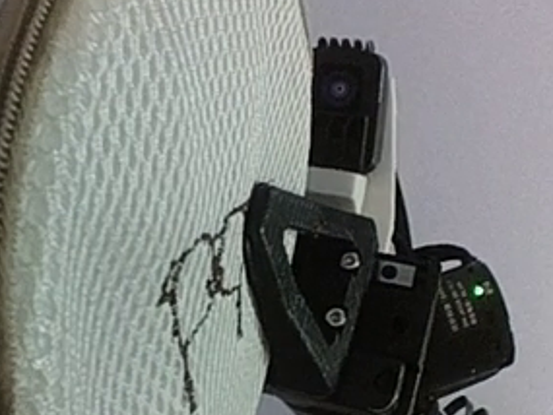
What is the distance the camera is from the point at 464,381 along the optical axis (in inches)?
11.93

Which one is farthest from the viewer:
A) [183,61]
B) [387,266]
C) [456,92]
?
[456,92]

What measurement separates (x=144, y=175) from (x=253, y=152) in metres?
0.055

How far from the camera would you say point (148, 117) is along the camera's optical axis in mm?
116

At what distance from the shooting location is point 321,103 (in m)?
0.267

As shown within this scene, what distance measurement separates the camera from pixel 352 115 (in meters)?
0.264

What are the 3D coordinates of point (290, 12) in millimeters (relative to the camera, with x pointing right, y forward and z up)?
(5, 175, 53)

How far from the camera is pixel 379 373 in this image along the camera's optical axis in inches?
8.79

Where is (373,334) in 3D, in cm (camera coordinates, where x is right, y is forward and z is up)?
(3.7, 24.2, -4.6)

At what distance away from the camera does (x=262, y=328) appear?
0.644 ft

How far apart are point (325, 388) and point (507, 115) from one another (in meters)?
0.576

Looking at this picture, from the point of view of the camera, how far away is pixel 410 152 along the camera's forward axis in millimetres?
711

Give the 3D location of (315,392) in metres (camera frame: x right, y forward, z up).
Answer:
(0.014, 0.216, -0.061)

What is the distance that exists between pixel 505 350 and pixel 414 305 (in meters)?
0.084

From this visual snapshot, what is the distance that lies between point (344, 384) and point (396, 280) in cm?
5.0

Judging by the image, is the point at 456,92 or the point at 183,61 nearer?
the point at 183,61

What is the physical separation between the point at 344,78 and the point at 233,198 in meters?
0.121

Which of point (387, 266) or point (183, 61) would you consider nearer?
point (183, 61)

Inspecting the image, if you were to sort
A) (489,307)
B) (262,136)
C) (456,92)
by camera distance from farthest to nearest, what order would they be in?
1. (456,92)
2. (489,307)
3. (262,136)

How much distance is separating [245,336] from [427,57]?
1.934 ft

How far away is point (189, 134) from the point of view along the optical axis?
0.432 feet

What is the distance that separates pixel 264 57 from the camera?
6.50 inches

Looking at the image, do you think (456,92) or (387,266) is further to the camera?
(456,92)
